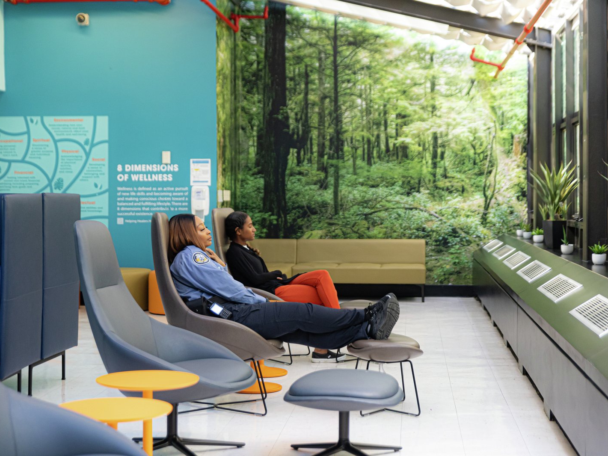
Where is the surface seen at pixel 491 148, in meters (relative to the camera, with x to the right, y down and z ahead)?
(2.50, -1.06, 8.33)

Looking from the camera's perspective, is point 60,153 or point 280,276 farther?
point 60,153

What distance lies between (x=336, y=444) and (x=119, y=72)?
19.4 feet

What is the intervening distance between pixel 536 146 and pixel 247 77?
154 inches

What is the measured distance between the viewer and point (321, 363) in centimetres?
488

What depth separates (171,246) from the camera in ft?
12.7

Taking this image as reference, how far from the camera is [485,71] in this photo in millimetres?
8311

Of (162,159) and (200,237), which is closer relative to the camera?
(200,237)

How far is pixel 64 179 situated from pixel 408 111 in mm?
4512

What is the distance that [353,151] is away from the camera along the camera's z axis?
28.0 feet

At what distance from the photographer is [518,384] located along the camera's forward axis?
4.22 metres

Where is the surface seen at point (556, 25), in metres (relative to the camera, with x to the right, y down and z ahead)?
(2.90, -2.34, 7.19)

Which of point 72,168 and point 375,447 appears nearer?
point 375,447

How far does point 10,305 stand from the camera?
140 inches

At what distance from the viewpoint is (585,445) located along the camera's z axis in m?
2.56

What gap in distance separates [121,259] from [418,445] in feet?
17.5

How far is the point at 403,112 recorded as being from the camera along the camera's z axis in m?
8.42

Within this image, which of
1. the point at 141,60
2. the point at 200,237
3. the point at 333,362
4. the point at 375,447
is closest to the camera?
the point at 375,447

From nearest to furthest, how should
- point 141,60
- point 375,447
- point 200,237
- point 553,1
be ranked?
point 375,447
point 200,237
point 553,1
point 141,60

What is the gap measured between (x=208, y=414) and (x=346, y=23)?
631 centimetres

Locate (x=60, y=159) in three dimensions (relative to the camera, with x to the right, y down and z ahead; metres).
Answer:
(-2.96, -0.84, 7.59)

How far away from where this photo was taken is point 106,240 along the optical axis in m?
3.15

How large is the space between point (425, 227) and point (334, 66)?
2520mm
